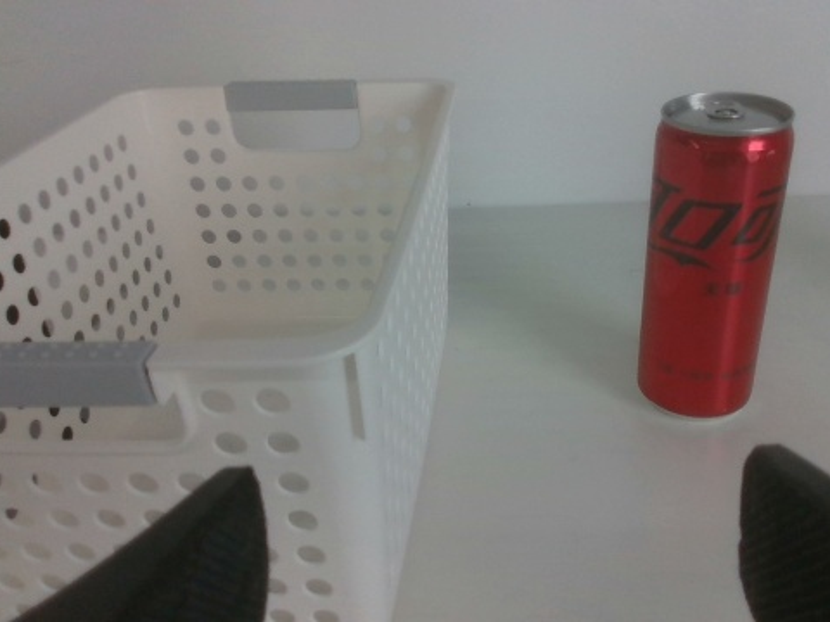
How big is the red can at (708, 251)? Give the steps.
Real size ≈ 15.0 cm
Endpoints: (685, 416), (731, 94)
Size in the image = √((731 − 685)² + (416 − 94)²) = 325 px
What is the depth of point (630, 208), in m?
0.62
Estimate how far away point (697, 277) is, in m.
0.33
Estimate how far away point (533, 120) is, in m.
0.60
